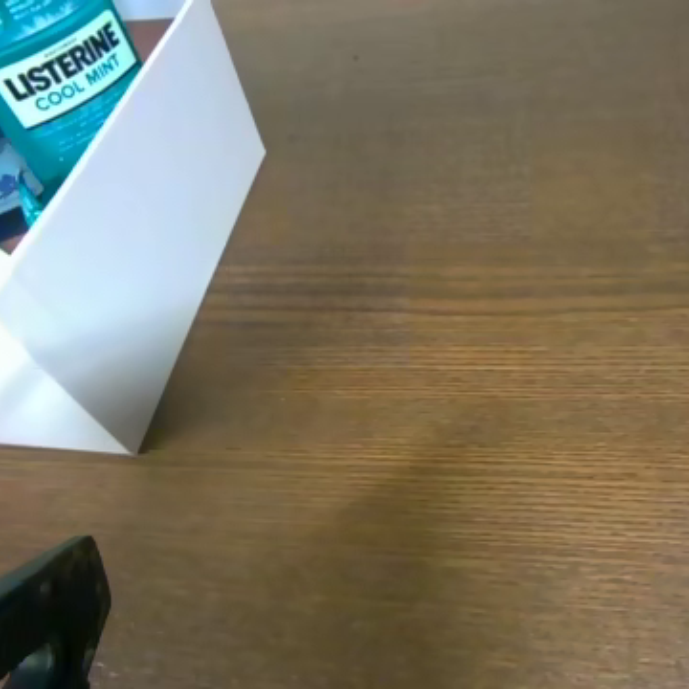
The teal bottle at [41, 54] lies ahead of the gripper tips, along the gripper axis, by twenty centimetres.
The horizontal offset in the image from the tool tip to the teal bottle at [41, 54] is fifteen centimetres left.
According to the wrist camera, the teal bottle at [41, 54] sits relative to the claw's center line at seven centimetres up.
